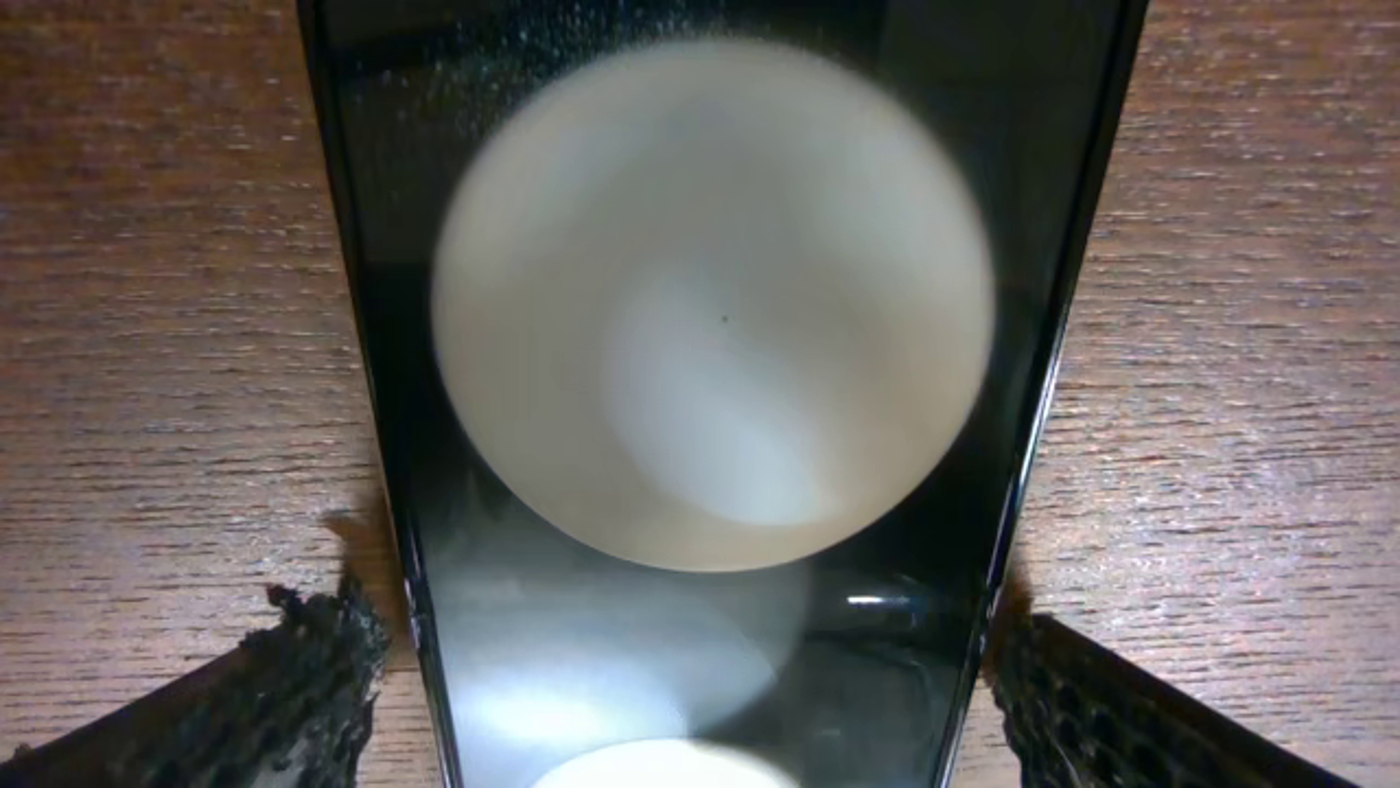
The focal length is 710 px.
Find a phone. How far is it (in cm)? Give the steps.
Pixel: (701, 395)
Edge pixels: (372, 394), (1051, 394)
Size in the image = 1051 - 372 = 679 px
True size: about 7.7 cm
Distance from the camera = focal length * true size / size in the image = 710 * 7.7 / 679 = 8.1 cm
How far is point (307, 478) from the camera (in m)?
0.09
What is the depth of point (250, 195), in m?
0.07
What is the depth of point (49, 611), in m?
0.10
